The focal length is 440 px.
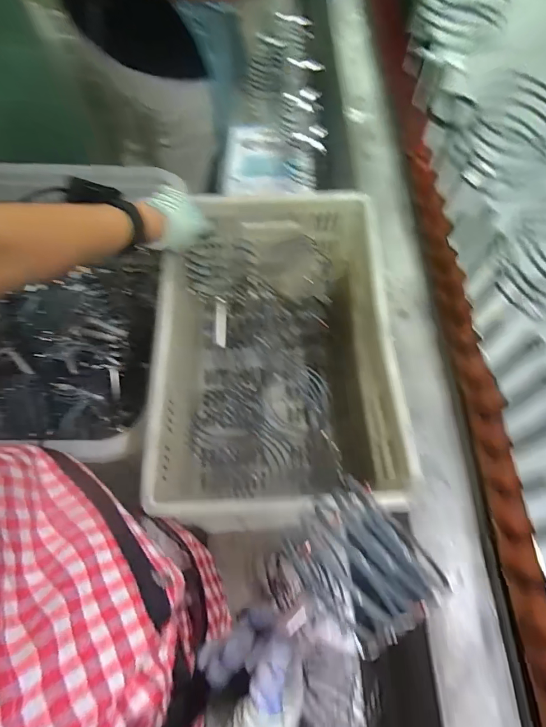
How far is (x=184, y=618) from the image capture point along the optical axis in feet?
1.57

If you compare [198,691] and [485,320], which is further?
[485,320]

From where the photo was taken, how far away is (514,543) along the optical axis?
52.8cm

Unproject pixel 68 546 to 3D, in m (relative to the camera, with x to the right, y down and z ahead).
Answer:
(-0.139, 0.124, 0.295)

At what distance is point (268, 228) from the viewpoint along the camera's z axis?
0.74 meters

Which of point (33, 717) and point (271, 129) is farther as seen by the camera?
point (271, 129)

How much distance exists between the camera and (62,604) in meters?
0.26

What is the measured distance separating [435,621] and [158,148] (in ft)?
4.10

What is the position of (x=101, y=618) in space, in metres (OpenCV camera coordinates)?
(-0.108, 0.161, 0.275)

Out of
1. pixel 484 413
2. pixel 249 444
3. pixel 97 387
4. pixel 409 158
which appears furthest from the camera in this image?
pixel 97 387

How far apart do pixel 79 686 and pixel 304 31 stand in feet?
5.01

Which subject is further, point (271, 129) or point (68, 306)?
point (271, 129)

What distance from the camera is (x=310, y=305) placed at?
0.87 m

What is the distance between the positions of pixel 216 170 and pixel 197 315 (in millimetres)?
625

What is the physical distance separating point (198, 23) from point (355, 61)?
35.6 centimetres

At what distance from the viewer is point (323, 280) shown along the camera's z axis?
0.81m

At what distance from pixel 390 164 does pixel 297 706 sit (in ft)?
2.85

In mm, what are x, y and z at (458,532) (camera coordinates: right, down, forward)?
(234, 214, 551)

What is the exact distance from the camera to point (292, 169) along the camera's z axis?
1.06 meters

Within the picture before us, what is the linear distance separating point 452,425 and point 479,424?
4.3cm

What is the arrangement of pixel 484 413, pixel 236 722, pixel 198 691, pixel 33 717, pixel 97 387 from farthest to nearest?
pixel 97 387
pixel 484 413
pixel 198 691
pixel 236 722
pixel 33 717

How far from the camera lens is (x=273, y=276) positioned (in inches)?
32.72

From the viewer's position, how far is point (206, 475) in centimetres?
74.4
